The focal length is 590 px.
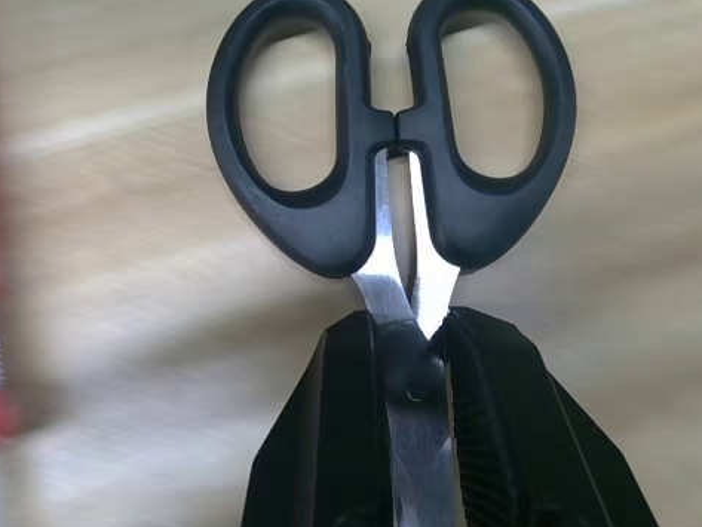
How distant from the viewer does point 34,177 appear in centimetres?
11.3

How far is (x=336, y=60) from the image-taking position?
0.360ft

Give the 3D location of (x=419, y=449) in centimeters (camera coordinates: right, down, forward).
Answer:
(1.1, 3.1, 9.7)

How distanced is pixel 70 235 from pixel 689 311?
0.387ft

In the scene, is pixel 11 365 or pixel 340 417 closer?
pixel 340 417

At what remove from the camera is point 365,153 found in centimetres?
10.4

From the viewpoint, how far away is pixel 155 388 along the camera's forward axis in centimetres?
10.7

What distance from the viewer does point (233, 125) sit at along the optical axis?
0.108 metres

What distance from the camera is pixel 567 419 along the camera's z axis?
0.224 ft

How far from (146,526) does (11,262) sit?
2.16 inches

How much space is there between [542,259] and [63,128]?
9.6 centimetres

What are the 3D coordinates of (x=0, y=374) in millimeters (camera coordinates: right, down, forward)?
(-63, 20, 106)

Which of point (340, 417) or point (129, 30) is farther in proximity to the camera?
point (129, 30)

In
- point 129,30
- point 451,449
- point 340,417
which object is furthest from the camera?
point 129,30

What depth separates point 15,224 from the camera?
112mm

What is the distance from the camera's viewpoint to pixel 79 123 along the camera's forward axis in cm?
11.5

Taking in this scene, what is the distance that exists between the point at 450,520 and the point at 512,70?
86 mm

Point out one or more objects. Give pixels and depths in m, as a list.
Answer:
- black-handled scissors [392,168]: 0.108 m
